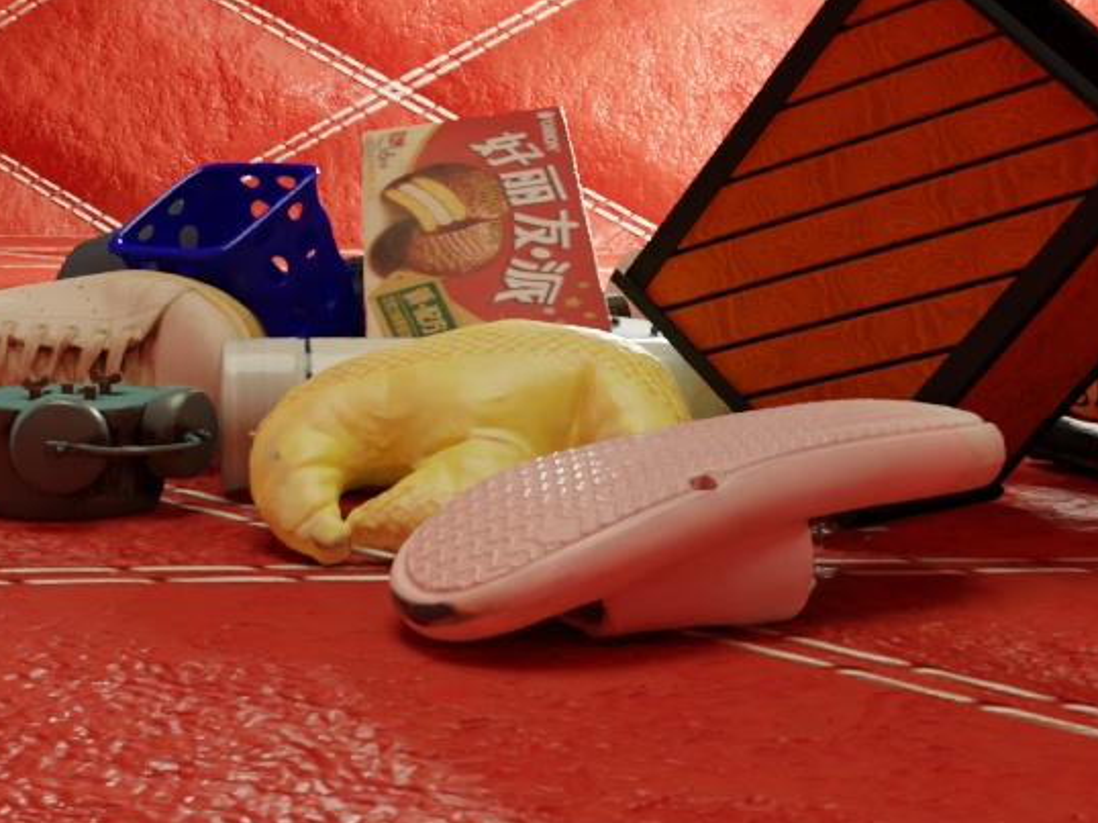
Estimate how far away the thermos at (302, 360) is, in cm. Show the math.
Edges: (220, 441), (719, 396)
Physical span across the view: about 21.4 cm
Span in pixels = sqrt((719 - 220)^2 + (441 - 396)^2) = 501 px
Focal length: about 1870 px
Distance = focal length * physical span / span in pixels = 1870 * 21.4 / 501 = 79.9 cm
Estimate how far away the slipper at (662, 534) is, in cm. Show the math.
Edges: (394, 553), (1007, 464)
Physical span across the view: about 19.8 cm
Span in pixels = sqrt((1007 - 394)^2 + (553 - 464)^2) = 619 px
Distance = focal length * physical span / span in pixels = 1870 * 19.8 / 619 = 59.8 cm
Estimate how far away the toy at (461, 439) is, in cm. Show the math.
Edges: (260, 514), (638, 346)
Physical span across the view: about 15.5 cm
Span in pixels = sqrt((638 - 260)^2 + (514 - 346)^2) = 414 px
Distance = focal length * physical span / span in pixels = 1870 * 15.5 / 414 = 70.0 cm
